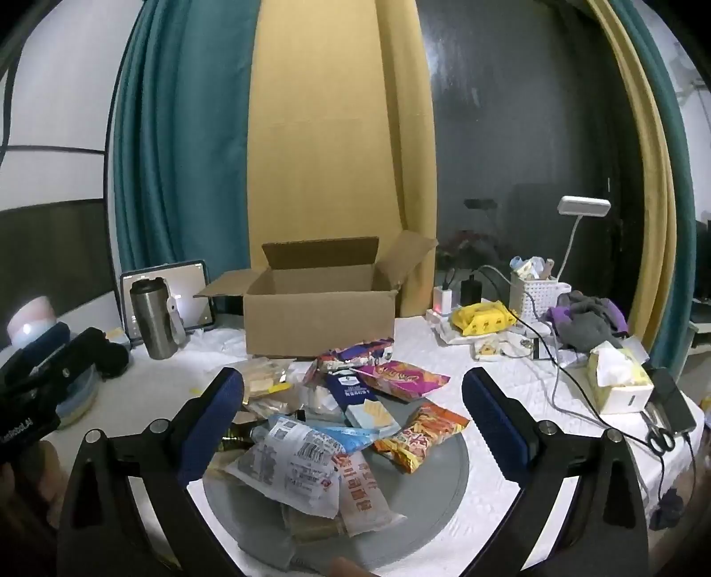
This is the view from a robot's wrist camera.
Tell me how far it is between the spot at pixel column 426, row 79 and the spot at pixel column 255, row 175.
[1] 0.442 m
[2] 0.700 m
[1] 0.442 m
Tell me how far it is between the spot at pixel column 322, row 134 and the spot at pixel column 172, row 285.
[1] 0.510 m
[2] 0.829 m
[1] 0.510 m
Tell me how far it is between the spot at pixel column 299, row 266 and the spot at pixel column 201, row 217.
[1] 0.290 m
[2] 0.581 m
[1] 0.290 m
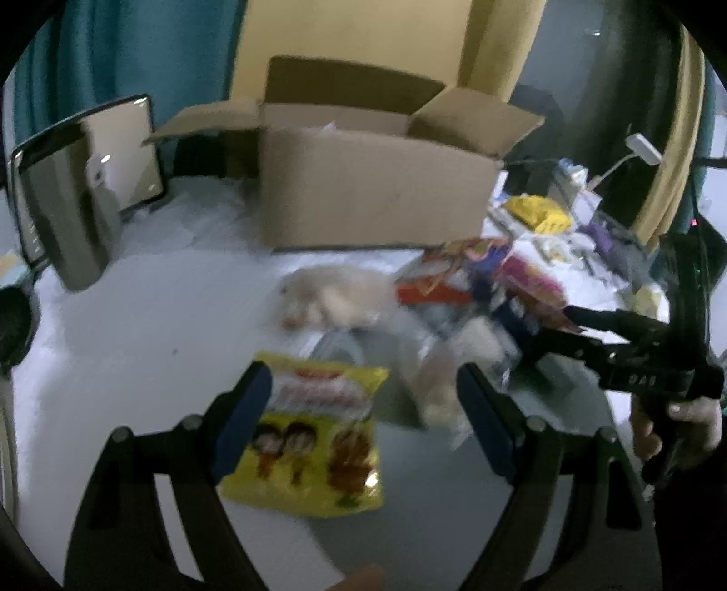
Tell me how far it is between the spot at pixel column 374, row 169 and the spot at pixel column 214, row 154.
[1] 0.218 m
[2] 0.314 m
[3] 0.151 m
[2] 0.314 m
Tell me how far it is between the spot at pixel column 506, row 262 and the spot at pixel column 282, row 222.
[1] 0.138 m
[2] 0.215 m
[2] 0.215 m
Tell me how far it is between the spot at pixel column 292, row 353 and the spot at pixel column 507, row 350.
[1] 0.046 m
[2] 0.163 m
[3] 0.070 m
[4] 0.107 m
[2] 0.163 m
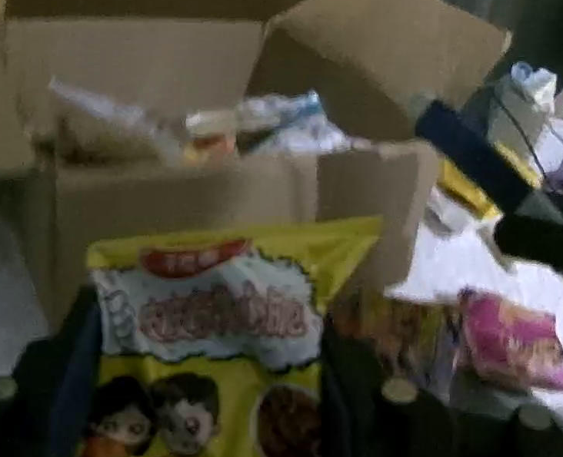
Tell me how far it is between the spot at pixel column 274, row 144 and the spot at pixel column 372, row 38.
[1] 0.137 m
[2] 0.072 m
[3] 0.038 m
[1] 0.137 m
Tell me how far it is between the spot at pixel column 22, row 149 and the spot at pixel column 147, row 33.
[1] 0.149 m
[2] 0.252 m
[2] 0.252 m
Tell me how far it is between the spot at pixel column 369, row 94 and the spot at pixel column 237, row 124.
[1] 0.112 m
[2] 0.230 m
[1] 0.112 m
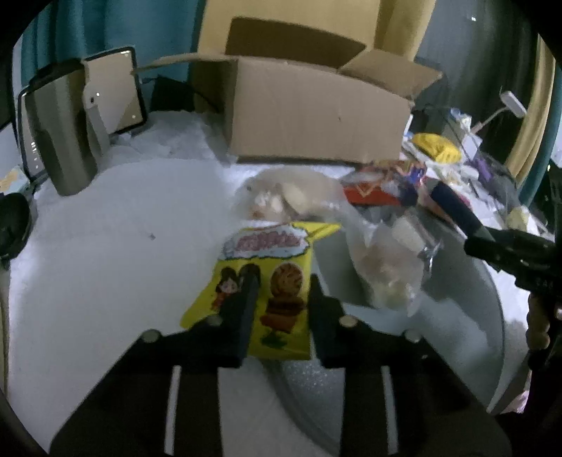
Tell me how far it is between the spot at pixel column 327, row 409 and the spot at pixel column 337, row 153.
[1] 0.267 m
[2] 0.156 m
[1] 0.267 m
Tell me how far it is between the spot at pixel column 111, row 204 and the spot at pixel column 355, row 133.
[1] 0.300 m
[2] 0.498 m
[3] 0.827 m
[4] 1.373 m
[1] 0.300 m
Tell me how far it is between the spot at pixel column 436, row 145 and the spot at pixel column 318, row 309.
[1] 0.135 m
[2] 0.072 m
[3] 0.468 m
[4] 0.251 m
[3] 0.468 m
